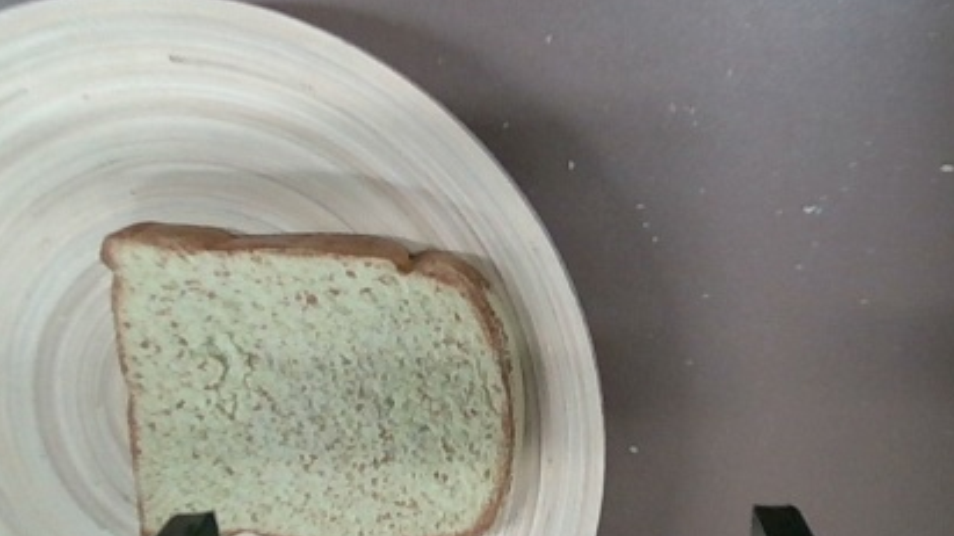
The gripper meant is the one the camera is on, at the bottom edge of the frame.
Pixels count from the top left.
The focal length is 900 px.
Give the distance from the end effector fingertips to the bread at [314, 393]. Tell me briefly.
About 152 mm from the bread at [314, 393].
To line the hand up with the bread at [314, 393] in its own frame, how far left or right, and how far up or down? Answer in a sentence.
The gripper should go 65 mm to the left and 21 mm down.
